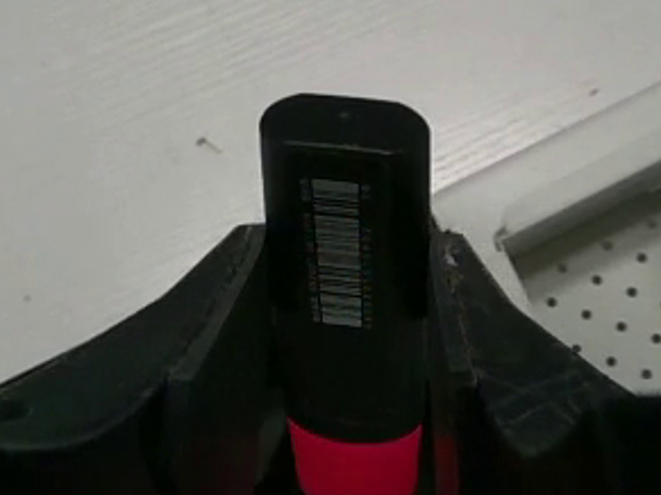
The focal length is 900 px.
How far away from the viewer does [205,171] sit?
347mm

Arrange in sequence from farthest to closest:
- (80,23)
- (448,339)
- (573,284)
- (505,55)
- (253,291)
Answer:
(80,23) > (505,55) > (573,284) > (253,291) > (448,339)

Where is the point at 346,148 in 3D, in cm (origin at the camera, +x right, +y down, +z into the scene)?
(0.2, -1.4, 12.8)

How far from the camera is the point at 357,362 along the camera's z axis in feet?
0.507

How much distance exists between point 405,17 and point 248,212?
98 millimetres

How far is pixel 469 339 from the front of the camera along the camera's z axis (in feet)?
0.322

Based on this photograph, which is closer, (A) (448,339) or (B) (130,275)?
(A) (448,339)

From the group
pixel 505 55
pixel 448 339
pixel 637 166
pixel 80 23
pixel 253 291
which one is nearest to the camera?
pixel 448 339

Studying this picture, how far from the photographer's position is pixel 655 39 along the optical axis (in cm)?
33.3

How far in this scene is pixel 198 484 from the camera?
10.7 centimetres

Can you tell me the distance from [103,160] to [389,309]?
0.233 m

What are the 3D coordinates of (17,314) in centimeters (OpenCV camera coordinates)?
(-11.8, 2.4, 34.9)

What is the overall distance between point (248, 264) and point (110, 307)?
226 millimetres

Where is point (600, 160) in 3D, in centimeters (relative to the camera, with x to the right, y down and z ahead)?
(6.2, -2.0, 20.0)

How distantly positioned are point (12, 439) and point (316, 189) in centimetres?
7.1

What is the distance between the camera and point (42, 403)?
80 mm

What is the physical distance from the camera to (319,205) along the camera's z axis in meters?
0.134

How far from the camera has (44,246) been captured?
0.351 meters

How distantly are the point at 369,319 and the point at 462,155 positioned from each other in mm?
199

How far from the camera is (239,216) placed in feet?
1.127

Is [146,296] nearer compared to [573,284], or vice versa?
[573,284]

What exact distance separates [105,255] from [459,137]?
0.468ft
